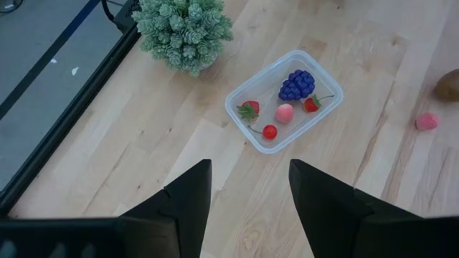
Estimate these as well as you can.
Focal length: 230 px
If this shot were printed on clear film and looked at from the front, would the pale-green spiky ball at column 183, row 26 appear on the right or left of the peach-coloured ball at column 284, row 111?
left
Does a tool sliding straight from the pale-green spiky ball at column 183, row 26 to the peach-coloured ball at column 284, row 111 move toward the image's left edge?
no
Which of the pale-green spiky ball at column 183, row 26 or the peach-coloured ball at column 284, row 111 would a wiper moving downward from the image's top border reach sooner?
the pale-green spiky ball
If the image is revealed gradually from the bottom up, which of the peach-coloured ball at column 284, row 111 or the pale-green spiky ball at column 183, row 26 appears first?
the peach-coloured ball
